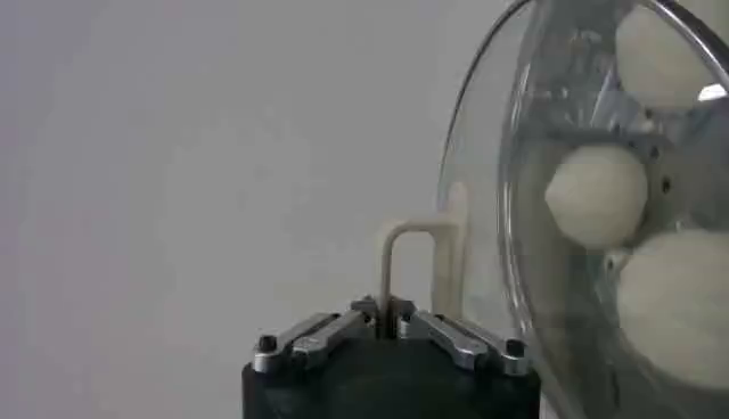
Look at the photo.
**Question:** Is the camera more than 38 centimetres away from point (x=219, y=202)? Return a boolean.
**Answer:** True

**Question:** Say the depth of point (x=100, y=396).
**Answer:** Approximately 56.0 centimetres.

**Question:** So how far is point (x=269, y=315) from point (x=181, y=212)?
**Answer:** Approximately 19.0 centimetres.

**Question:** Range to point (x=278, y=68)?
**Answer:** Approximately 48.1 centimetres.

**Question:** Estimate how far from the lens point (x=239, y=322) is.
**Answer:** Approximately 54.1 centimetres.

